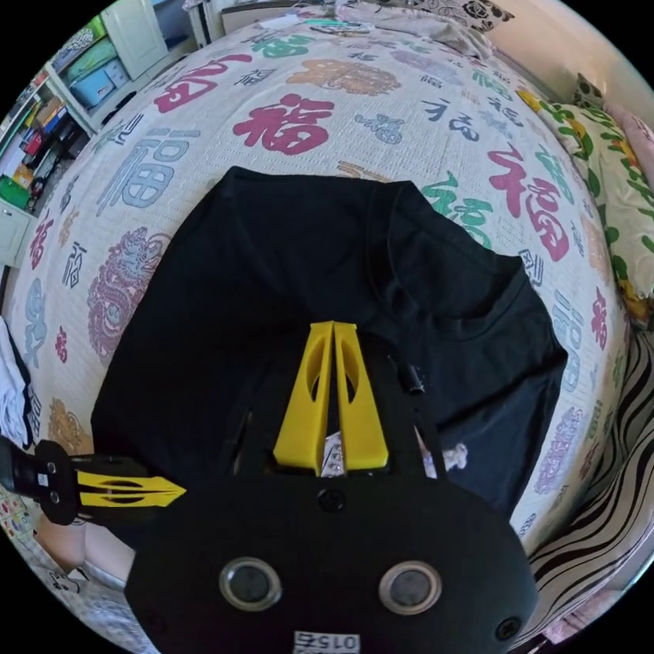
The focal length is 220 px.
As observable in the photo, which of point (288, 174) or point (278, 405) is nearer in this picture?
point (278, 405)

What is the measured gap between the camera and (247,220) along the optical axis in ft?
0.582

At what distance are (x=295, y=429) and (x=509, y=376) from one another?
23.0cm

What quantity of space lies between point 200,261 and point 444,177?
0.265m

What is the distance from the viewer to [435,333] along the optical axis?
17.4 centimetres

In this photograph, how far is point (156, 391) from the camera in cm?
16.1

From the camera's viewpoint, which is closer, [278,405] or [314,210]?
[278,405]

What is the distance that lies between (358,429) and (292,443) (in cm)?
2.2

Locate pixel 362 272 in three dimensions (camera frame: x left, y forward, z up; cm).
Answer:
(-2.9, 17.6, 4.5)

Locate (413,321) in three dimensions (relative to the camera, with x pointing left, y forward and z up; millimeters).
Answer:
(-72, 174, 5)

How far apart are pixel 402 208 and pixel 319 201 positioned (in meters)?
0.075

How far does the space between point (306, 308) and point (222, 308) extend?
7.0cm

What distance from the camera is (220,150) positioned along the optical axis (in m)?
0.185

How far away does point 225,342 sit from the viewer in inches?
6.65

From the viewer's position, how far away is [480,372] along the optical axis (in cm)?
17.6

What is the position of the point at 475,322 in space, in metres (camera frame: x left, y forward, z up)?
(-0.134, 0.171, 0.004)

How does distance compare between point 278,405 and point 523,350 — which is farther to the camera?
point 523,350

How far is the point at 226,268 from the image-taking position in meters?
0.173

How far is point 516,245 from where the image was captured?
192 mm

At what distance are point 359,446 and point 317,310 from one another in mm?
125

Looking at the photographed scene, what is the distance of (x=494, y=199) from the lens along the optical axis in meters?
0.195
